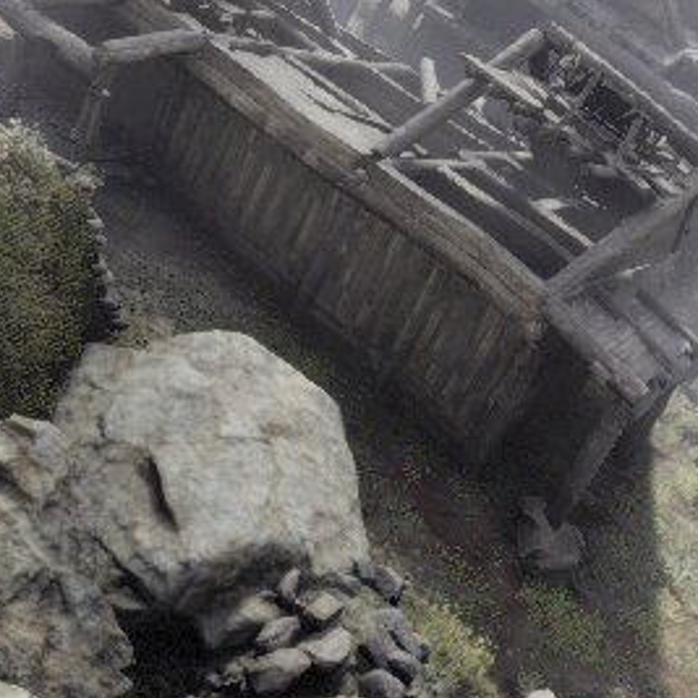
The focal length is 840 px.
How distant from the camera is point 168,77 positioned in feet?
63.6

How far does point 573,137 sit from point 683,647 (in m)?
9.96

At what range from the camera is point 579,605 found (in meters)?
14.5

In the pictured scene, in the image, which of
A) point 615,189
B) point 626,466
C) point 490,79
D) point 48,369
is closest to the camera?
point 48,369

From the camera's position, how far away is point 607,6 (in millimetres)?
32697

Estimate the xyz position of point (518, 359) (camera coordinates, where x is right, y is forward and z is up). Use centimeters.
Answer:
(318, 1567, -30)

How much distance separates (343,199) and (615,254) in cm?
540

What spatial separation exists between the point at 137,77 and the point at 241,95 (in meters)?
2.91

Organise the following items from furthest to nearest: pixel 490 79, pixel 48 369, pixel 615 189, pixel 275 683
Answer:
pixel 615 189 → pixel 490 79 → pixel 48 369 → pixel 275 683

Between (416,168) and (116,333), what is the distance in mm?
7154

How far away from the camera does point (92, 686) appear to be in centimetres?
816

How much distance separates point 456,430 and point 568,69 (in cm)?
807

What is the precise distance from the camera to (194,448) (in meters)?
12.0

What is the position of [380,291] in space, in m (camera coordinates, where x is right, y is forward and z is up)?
(0.66, 17.25, 1.01)

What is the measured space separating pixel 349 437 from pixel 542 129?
693cm

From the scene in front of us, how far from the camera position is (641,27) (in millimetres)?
32154

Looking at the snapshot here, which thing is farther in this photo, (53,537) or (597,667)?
(597,667)

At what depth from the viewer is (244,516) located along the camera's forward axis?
37.1 feet

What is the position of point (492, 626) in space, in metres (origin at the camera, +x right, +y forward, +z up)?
(2.43, 13.38, -4.69)

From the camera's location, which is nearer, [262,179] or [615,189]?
[262,179]

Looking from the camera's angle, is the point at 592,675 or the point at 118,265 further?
the point at 118,265

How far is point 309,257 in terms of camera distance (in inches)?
711

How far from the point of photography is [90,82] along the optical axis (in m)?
17.5
